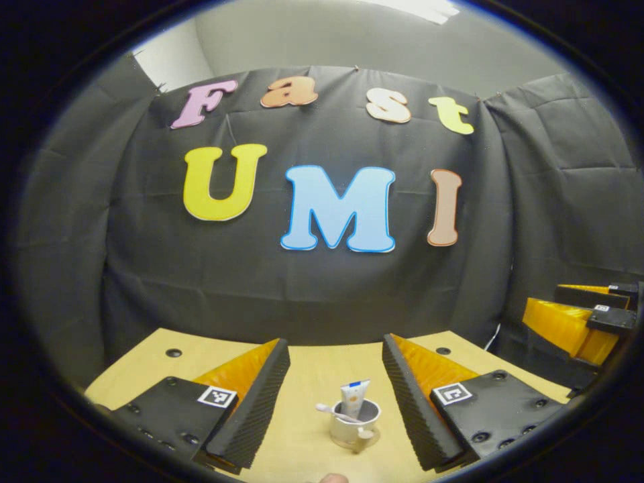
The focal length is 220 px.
Which one is more distant from the lens: the wooden table seen at (309, 376) or the surface at (288, 403)? Answer in a sentence.
Answer: The wooden table seen at (309, 376) sits farther back.
Let me know whether the surface at (182, 161) is farther from the camera than 100 cm. (Y/N)
Answer: N.
What's the length of the vector from the wooden table seen at (309, 376) to the surface at (439, 111)? Tell me briefly.
Answer: Approximately 102.5 cm.
Distance of the surface at (439, 111) from the lens? Tell me briefly.
Answer: 56.7 cm or so.
Camera distance of the surface at (487, 210)? Answer in a sentence.
Answer: I'd say 57.6 cm.
What depth would a depth sensor at the camera report for the surface at (498, 249)? Tell me briefly.
Answer: 55.9 cm.
I want to know how far the surface at (400, 145) is from the camera. Answer in a sentence.
Answer: I'd say 56.7 cm.
I'd like the distance from the camera to the surface at (446, 233). Tell me briefly.
Answer: Depth: 57.1 cm.
